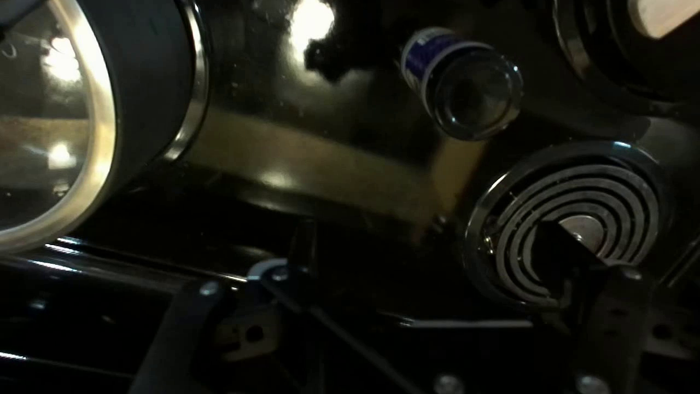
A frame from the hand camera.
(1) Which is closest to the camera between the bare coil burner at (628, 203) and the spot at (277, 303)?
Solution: The spot at (277, 303)
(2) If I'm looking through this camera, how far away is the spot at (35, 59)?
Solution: 24.2 centimetres
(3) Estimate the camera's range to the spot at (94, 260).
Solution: 34.9 centimetres
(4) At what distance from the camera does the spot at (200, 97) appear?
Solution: 29.2 centimetres
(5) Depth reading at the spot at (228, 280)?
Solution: 37.4 centimetres
